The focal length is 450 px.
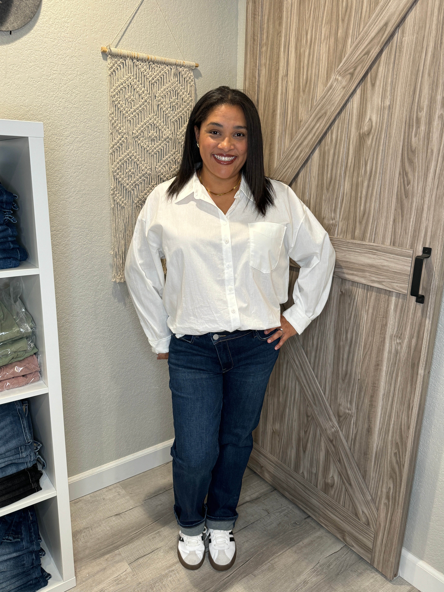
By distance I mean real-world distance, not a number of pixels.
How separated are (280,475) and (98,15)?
202 centimetres

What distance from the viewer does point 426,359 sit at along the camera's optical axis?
1.44 m

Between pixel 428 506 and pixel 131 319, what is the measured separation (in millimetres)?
1345

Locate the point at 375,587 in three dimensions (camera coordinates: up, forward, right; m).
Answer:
(-1.05, 1.61, 0.55)

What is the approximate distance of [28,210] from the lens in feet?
4.42

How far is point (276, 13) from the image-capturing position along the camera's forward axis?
1.78m

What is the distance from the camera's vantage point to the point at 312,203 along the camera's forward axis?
1.74m

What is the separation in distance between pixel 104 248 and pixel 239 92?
79 centimetres

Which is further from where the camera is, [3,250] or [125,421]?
[125,421]

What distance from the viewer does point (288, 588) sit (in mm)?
1599

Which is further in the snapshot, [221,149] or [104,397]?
[104,397]

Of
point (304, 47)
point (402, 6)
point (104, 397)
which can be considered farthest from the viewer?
point (104, 397)

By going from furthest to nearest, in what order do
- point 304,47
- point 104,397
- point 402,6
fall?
1. point 104,397
2. point 304,47
3. point 402,6

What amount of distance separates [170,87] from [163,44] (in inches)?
6.4

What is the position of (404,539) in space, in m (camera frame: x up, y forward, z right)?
(-0.89, 1.65, 0.67)

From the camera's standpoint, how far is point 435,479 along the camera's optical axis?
152cm

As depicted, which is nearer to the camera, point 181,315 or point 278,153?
point 181,315

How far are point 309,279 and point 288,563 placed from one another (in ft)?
3.53

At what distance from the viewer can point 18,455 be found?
1.43 metres

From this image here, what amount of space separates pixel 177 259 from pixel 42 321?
1.53ft

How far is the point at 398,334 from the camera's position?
150 cm

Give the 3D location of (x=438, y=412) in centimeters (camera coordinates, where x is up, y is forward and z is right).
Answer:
(-38, 148, 71)

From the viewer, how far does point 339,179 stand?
1617 mm
